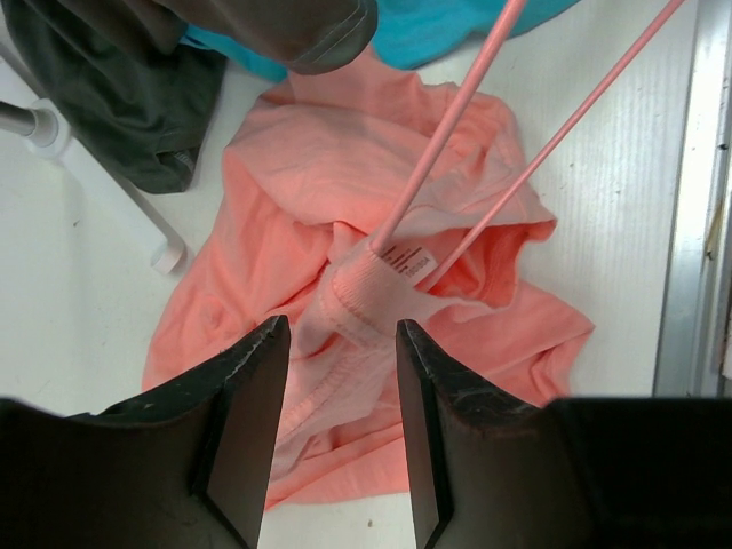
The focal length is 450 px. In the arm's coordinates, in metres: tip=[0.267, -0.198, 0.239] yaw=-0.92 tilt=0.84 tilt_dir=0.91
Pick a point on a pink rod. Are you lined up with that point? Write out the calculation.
Pink rod: at (611, 79)
Going straight down, the gripper lands at: (429, 278)
Gap right in the image ≈ 0.127 m
Gap up in the image ≈ 0.145 m
Image right, in the arm's axes = (cos(yaw), sin(yaw)) = (cos(-0.92), sin(-0.92)) = (0.606, -0.796)
Image up, in the arm's axes = (-sin(yaw), cos(yaw)) = (0.796, 0.606)
Move = gap right · image right + gap up · image up = 0.127 · (0.606, -0.796) + 0.145 · (0.796, 0.606) = (0.192, -0.013) m
New position = tip + move = (0.267, -0.198) + (0.192, -0.013) = (0.459, -0.211) m
Length of the move = √(0.192² + (-0.013)²) = 0.192 m
Lined up (within 0.02 m)? 0.192 ≥ 0.02, so no
